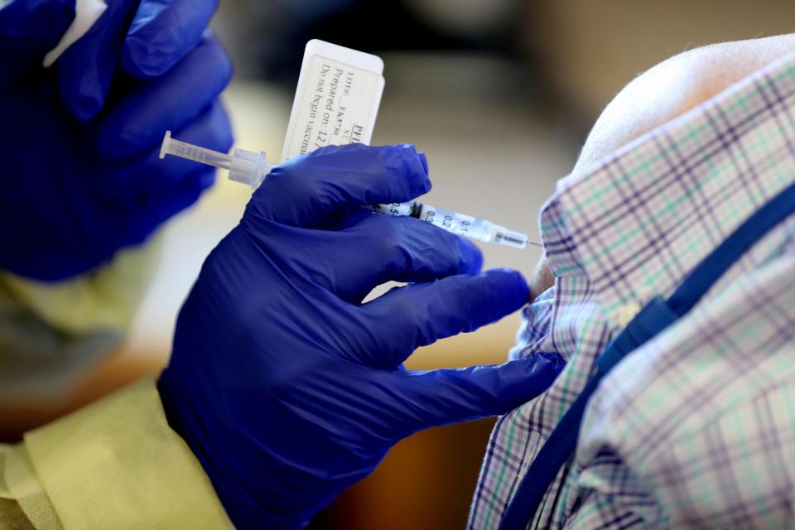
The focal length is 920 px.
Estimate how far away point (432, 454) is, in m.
0.36
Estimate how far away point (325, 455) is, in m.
0.24
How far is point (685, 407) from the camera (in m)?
0.18
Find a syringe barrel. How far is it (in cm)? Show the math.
Position in the image: (456, 224)
Endpoints: (373, 205), (526, 242)
Size in the image = √((526 − 373)² + (242 − 205)²) = 157 px
Physical size ≈ 4.5 cm
Depth = focal length × physical size ÷ size in the image = 920 × 4.5 ÷ 157 = 26.4 cm
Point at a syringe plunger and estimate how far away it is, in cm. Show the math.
Position in the image: (232, 162)
Endpoints: (162, 144), (268, 172)
Size in the image = √((268 − 162)² + (172 − 144)²) = 110 px
Physical size ≈ 3.1 cm
Depth = focal length × physical size ÷ size in the image = 920 × 3.1 ÷ 110 = 25.9 cm
